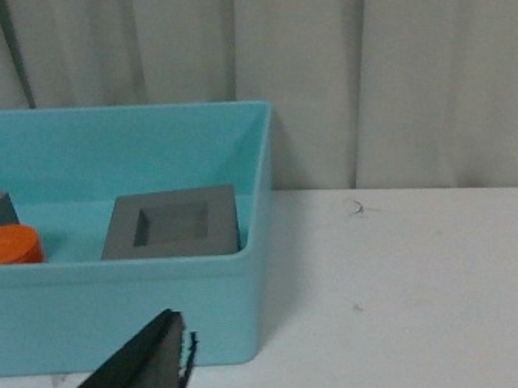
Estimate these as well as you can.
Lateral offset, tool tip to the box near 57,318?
19.4 centimetres left.

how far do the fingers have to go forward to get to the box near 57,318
21.3 centimetres.

